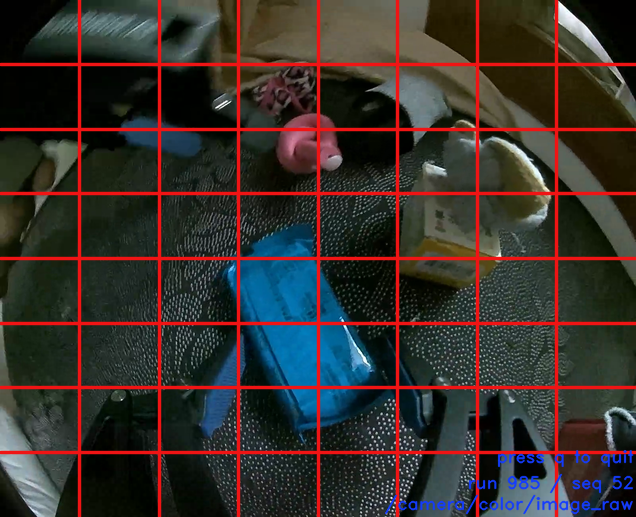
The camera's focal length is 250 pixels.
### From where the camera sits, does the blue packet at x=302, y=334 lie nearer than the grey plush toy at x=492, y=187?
No

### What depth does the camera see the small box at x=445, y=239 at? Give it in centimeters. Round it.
10 cm

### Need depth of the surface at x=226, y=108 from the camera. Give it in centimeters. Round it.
7 cm

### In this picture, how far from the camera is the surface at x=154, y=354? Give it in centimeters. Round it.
12 cm

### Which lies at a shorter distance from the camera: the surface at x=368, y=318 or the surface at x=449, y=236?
The surface at x=449, y=236

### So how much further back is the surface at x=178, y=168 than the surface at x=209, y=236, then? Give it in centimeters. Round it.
3 cm

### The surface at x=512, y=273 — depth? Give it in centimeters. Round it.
13 cm

